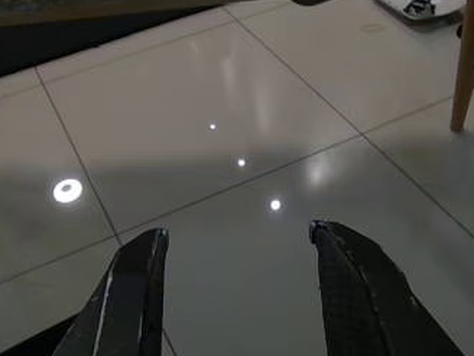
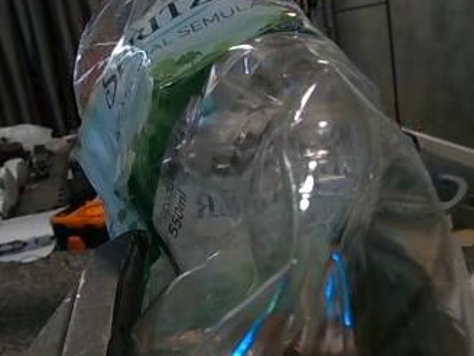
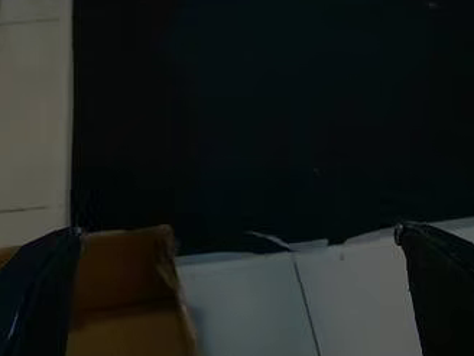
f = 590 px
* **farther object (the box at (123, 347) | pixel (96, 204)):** pixel (96, 204)
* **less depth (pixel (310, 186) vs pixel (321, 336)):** pixel (321, 336)
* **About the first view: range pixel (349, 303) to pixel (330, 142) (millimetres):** 1176
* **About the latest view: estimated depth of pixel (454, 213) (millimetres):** 986
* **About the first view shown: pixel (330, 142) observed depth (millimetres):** 1251
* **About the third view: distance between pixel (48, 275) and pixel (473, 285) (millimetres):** 63
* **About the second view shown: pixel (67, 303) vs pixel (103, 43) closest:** pixel (67, 303)
